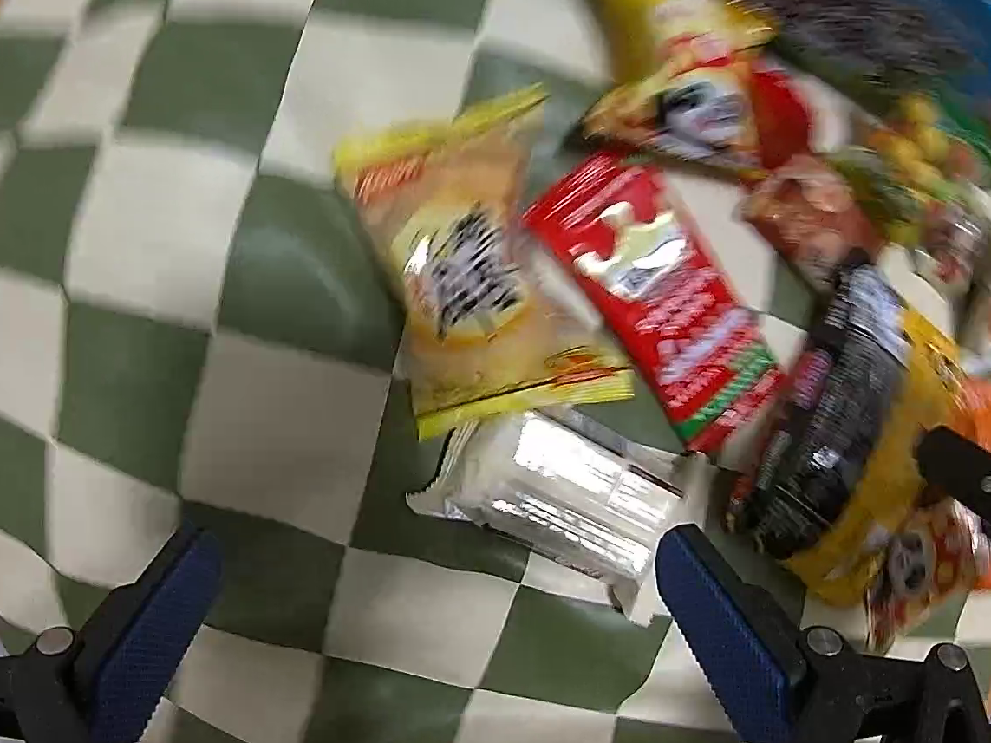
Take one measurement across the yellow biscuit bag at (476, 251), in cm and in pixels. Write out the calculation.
Actual span ≈ 11.7 cm
Endpoints: (437, 123), (526, 409)
Span in pixels = √((526 − 437)² + (409 − 123)²) = 300 px
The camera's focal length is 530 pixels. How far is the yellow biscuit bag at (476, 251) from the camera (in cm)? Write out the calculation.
Depth = focal length × actual span / span in pixels = 530 × 11.7 / 300 = 20.7 cm
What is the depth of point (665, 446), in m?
0.214
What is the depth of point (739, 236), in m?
0.209
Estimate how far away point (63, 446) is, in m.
0.200
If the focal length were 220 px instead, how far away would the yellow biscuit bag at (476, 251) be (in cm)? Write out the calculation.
Depth = focal length × actual span / span in pixels = 220 × 11.7 / 300 = 8.6 cm
